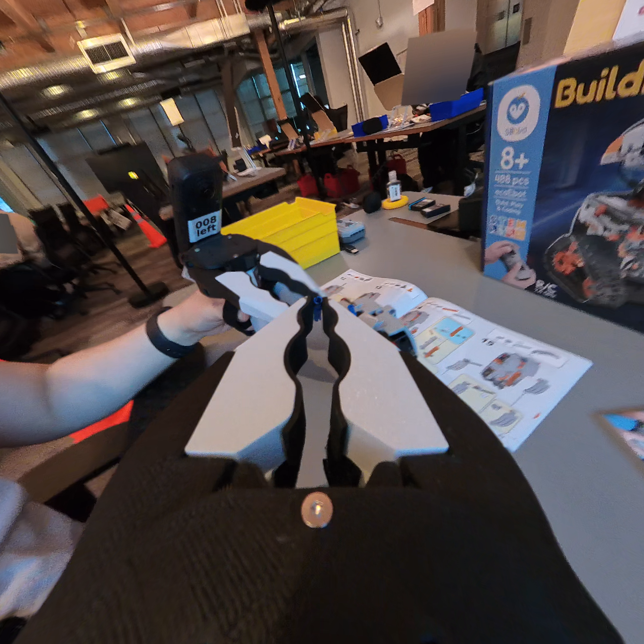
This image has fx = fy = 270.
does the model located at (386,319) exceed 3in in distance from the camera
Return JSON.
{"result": true}
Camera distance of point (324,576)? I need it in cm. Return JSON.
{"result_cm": 4.2}
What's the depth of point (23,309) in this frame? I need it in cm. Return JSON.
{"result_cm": 266.3}
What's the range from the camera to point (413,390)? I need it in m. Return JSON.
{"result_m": 0.080}
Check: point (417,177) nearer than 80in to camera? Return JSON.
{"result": false}
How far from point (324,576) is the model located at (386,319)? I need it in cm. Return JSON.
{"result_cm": 17.5}
